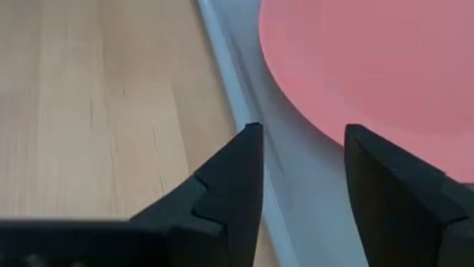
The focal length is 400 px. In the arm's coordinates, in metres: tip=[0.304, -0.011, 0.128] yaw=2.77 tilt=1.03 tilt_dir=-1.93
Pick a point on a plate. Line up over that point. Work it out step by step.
Plate: at (430, 46)
Going straight down, the gripper lands at: (287, 264)
Offset right in the image ~ 0.114 m
Offset up in the image ~ 0.158 m
Image right, in the arm's axes = (cos(yaw), sin(yaw)) = (cos(2.77), sin(2.77)) = (-0.932, 0.363)
Image up, in the arm's axes = (-sin(yaw), cos(yaw)) = (-0.363, -0.932)
Move = offset right * image right + offset up * image up = 0.114 * (-0.932, 0.363) + 0.158 * (-0.363, -0.932) = (-0.164, -0.106) m
Target = tip + move = (0.304, -0.011) + (-0.164, -0.106) = (0.140, -0.117) m
Length of the move = sqrt((-0.164)**2 + (-0.106)**2) = 0.195 m
Lined up before moving (within 0.02 m)? 0.195 >= 0.02, so no
